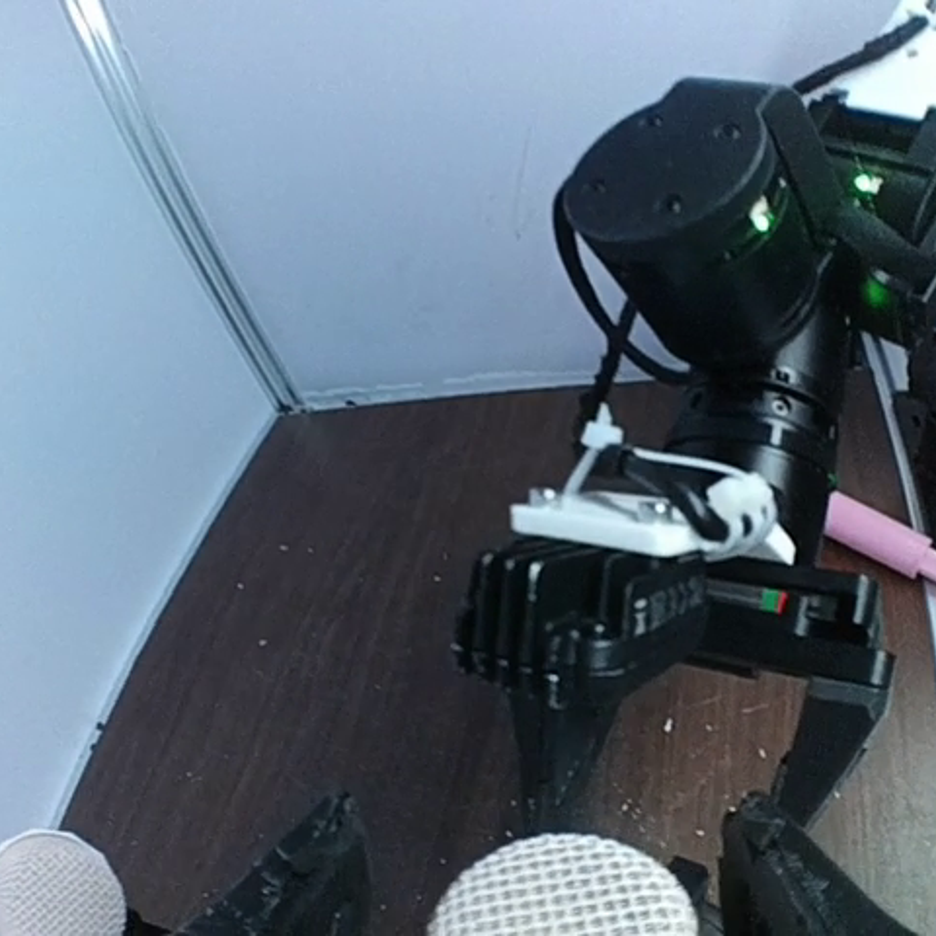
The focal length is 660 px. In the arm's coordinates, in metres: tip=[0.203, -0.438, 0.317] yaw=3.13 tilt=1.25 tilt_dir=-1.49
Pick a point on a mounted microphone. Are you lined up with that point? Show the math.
Mounted microphone: pixel (570, 886)
Going straight down, the gripper lands at: (544, 827)
Error right in the image ~ 0.006 m
Error up in the image ~ -0.012 m
Image right, in the arm's axes = (cos(yaw), sin(yaw)) = (cos(3.13), sin(3.13)) = (-1.000, 0.012)
Image up, in the arm's axes = (-sin(yaw), cos(yaw)) = (-0.012, -1.000)
Move = error right * image right + error up * image up = 0.006 * (-1.000, 0.012) + (-0.012) * (-0.012, -1.000) = (-0.006, 0.012) m
Target = tip + move = (0.203, -0.438) + (-0.006, 0.012) = (0.197, -0.426) m
Length of the move = sqrt((-0.006)**2 + 0.012**2) = 0.013 m
Lined up (within 0.02 m)? 0.013 < 0.02, so yes
